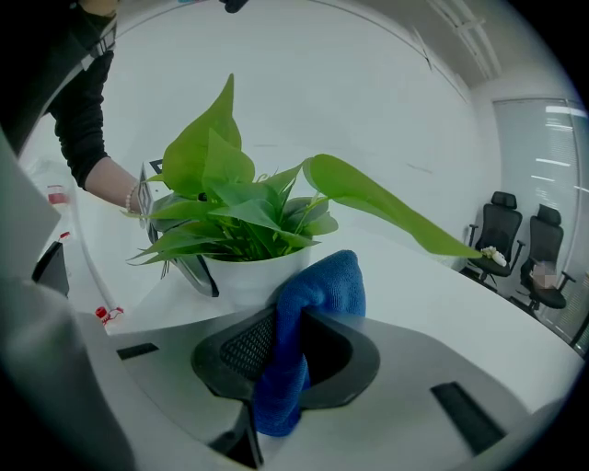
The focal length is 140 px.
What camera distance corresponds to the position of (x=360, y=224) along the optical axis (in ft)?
1.792

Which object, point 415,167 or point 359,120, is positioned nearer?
point 359,120

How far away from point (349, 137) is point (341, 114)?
9.3 cm

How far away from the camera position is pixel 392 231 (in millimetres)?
593

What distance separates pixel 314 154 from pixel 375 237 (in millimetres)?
416

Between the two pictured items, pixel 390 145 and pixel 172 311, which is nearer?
pixel 172 311

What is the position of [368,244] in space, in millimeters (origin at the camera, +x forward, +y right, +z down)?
(497, 288, 37)

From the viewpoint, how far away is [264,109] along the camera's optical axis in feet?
1.178

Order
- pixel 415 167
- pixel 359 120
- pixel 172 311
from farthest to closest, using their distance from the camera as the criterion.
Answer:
pixel 415 167
pixel 359 120
pixel 172 311

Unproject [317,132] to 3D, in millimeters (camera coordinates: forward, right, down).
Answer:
(414, 84, -351)

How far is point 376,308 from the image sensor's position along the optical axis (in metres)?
0.360

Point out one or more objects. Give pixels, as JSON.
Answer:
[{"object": "blue cloth", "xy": [315, 297]}]

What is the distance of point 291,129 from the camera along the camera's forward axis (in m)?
0.396

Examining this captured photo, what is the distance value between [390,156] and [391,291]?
1.776 feet

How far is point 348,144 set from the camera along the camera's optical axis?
1.455 ft

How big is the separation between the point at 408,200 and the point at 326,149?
485 mm

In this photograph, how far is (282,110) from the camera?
0.371 meters

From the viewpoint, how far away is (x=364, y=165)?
0.477m
